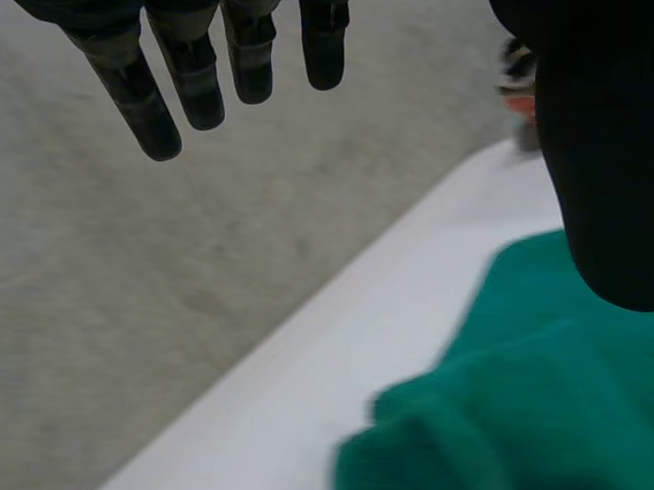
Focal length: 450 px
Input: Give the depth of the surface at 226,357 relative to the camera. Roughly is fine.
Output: 66 centimeters
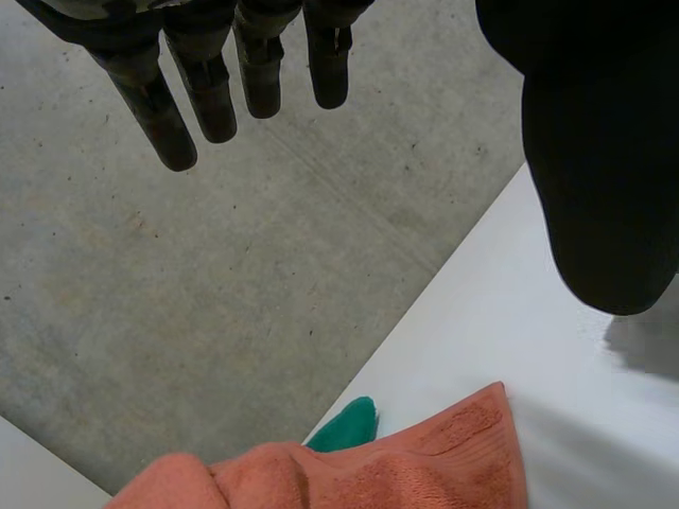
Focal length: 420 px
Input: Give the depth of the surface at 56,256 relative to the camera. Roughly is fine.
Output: 60 centimeters
